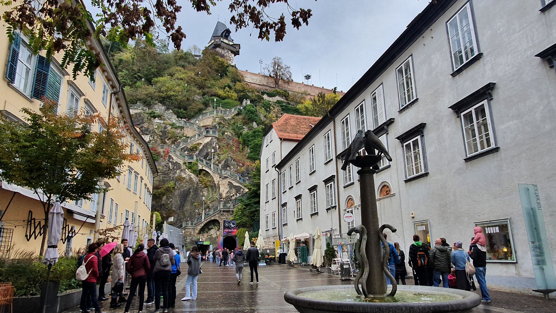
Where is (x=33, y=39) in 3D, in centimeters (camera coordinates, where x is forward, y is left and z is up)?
(504, 344, 164)

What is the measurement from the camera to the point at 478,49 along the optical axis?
12.1m

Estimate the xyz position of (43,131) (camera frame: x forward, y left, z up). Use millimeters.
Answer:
(10125, 6609, 712)

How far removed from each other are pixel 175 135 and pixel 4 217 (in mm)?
56089

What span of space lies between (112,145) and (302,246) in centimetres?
1918

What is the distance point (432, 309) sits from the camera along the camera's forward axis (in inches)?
156

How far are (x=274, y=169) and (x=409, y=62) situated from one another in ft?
75.6

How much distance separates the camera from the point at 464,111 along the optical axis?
1245 cm

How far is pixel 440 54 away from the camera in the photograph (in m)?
14.0

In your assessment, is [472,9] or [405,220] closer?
[472,9]

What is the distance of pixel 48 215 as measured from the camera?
10.8 m

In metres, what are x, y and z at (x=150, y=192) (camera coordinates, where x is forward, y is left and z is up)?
(42.00, 14.88, -4.20)

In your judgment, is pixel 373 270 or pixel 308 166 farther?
pixel 308 166

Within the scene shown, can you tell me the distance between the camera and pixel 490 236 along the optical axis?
443 inches

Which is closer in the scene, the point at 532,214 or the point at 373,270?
the point at 373,270

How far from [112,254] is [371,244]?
9635 mm

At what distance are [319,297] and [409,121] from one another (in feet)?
39.5

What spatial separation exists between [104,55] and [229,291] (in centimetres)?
1361

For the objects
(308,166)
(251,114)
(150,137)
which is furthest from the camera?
(251,114)

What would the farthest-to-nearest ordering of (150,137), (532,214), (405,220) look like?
(150,137), (405,220), (532,214)

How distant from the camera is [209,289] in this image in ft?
43.8

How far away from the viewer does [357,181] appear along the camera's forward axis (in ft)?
65.8

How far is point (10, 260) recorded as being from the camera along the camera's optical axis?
877 centimetres
